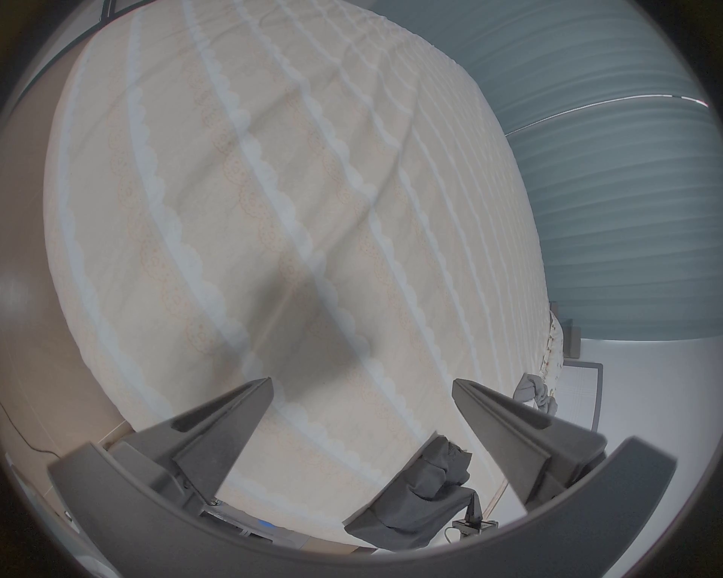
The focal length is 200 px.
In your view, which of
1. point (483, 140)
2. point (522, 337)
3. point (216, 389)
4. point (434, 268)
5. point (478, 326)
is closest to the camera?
point (216, 389)

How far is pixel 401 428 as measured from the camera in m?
0.195

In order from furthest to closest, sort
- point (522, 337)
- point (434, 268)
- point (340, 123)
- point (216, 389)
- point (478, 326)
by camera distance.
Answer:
point (522, 337) > point (478, 326) > point (434, 268) > point (340, 123) > point (216, 389)

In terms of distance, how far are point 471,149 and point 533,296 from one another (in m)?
0.619

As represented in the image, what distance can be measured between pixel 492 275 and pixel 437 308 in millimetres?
205

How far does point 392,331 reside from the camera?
0.618ft

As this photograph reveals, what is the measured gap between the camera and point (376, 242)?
0.592 ft

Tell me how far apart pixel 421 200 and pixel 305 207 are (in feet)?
0.489

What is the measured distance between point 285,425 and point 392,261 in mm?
172

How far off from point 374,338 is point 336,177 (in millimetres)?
149

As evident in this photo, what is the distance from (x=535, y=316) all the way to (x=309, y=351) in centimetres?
92.8

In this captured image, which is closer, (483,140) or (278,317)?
(278,317)

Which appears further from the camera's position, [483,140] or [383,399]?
[483,140]

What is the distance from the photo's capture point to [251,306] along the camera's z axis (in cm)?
12.1

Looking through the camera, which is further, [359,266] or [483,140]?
[483,140]

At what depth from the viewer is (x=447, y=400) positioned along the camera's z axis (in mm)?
246

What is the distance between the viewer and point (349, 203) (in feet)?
0.530

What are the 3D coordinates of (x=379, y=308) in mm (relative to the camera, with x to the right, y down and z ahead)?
(17, 18, 180)

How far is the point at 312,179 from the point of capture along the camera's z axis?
5.74 inches

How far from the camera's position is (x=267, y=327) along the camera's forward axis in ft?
0.413

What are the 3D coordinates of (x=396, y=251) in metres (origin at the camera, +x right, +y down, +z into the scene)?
(0.036, -0.039, 0.194)

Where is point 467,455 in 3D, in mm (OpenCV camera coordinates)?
(209, 325, 279)

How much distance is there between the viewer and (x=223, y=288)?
111mm
